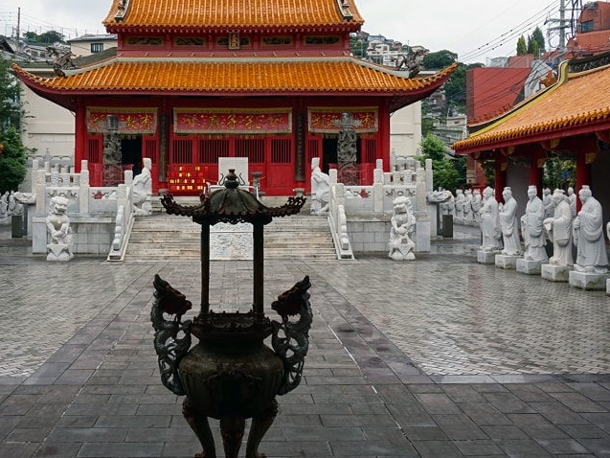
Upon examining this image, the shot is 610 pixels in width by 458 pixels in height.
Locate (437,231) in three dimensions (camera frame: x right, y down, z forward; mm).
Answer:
(5110, 48, 24482)

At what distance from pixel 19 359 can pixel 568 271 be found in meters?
10.3

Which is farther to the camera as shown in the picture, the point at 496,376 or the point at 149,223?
the point at 149,223

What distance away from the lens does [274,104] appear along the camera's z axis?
71.7 feet

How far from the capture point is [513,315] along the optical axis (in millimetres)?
9211

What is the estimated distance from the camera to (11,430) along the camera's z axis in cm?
431

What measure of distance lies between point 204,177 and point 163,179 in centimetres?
153

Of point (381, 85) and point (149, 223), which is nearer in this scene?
point (149, 223)

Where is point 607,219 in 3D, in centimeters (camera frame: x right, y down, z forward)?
(795, -29, 1709)

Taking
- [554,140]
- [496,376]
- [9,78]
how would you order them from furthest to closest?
[9,78] > [554,140] > [496,376]

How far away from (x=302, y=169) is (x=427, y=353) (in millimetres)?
15694

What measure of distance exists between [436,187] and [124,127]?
22743mm

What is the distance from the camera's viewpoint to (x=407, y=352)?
695cm

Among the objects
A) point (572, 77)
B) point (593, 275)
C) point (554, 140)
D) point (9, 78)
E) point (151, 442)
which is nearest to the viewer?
point (151, 442)

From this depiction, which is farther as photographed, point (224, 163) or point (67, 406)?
point (224, 163)

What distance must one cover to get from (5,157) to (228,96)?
17.6 meters

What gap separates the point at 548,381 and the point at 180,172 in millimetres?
17297

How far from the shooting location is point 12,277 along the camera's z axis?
39.6ft

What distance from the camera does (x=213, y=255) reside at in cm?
1528

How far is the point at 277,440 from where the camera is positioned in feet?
14.5

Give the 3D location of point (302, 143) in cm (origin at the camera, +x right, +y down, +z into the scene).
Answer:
(-14, -318, 2207)

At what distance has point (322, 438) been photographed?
449 centimetres

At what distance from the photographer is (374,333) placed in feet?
25.6
